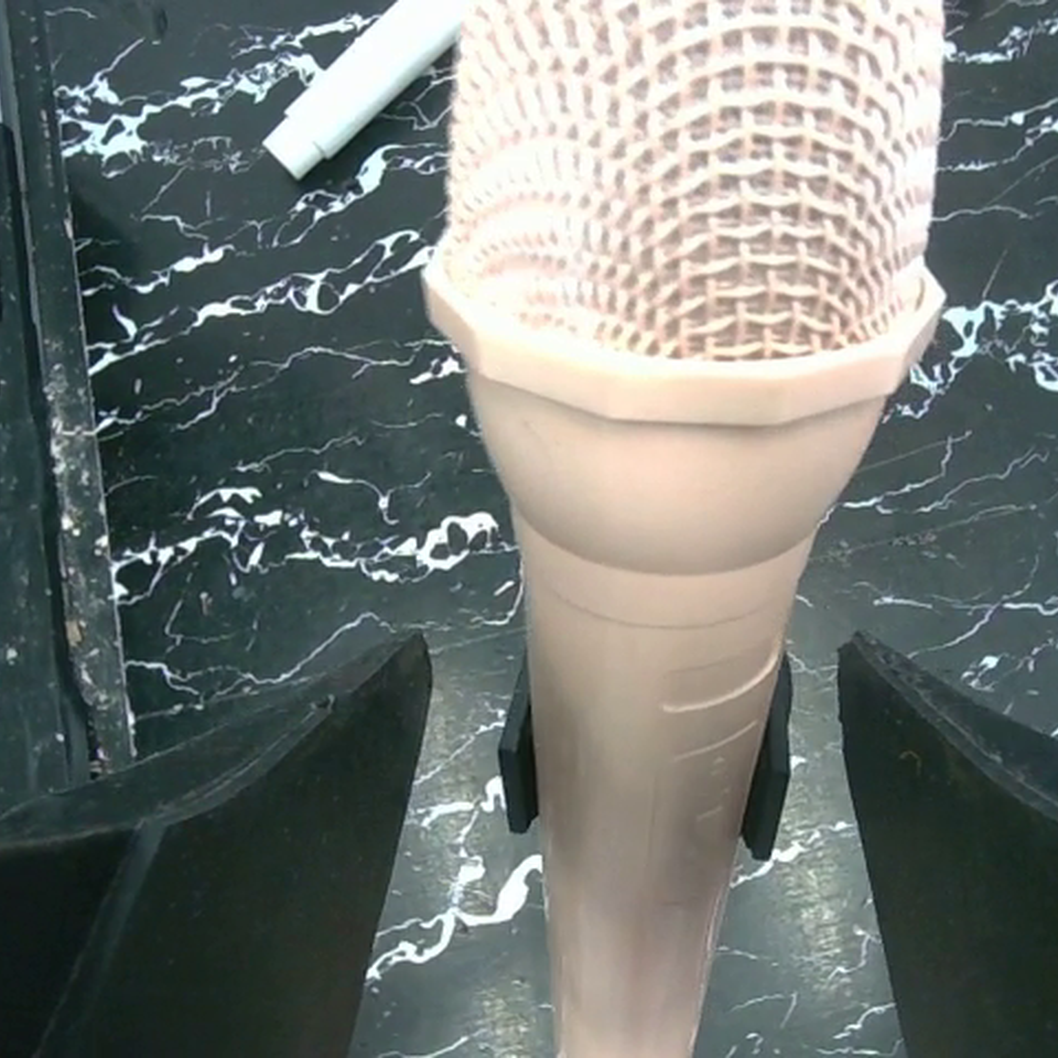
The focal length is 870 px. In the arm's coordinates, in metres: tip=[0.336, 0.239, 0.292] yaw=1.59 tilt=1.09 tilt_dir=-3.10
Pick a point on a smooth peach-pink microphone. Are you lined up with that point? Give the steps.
Smooth peach-pink microphone: pixel (684, 296)
Going straight down, the gripper lands at: (629, 652)
Offset right in the picture ≈ 0.009 m
Offset up in the picture ≈ 0.020 m
Picture right, in the arm's axes = (cos(yaw), sin(yaw)) = (cos(1.59), sin(1.59)) = (-0.019, 1.000)
Picture up, in the arm's axes = (-sin(yaw), cos(yaw)) = (-1.000, -0.019)
Move = offset right × picture right + offset up × picture up = 0.009 × (-0.019, 1.000) + 0.020 × (-1.000, -0.019) = (-0.020, 0.009) m
New position = tip + move = (0.336, 0.239) + (-0.020, 0.009) = (0.316, 0.248) m
Distance to move = √((-0.020)² + 0.009²) = 0.022 m
Lined up (within 0.02 m)? 0.022 ≥ 0.02, so no
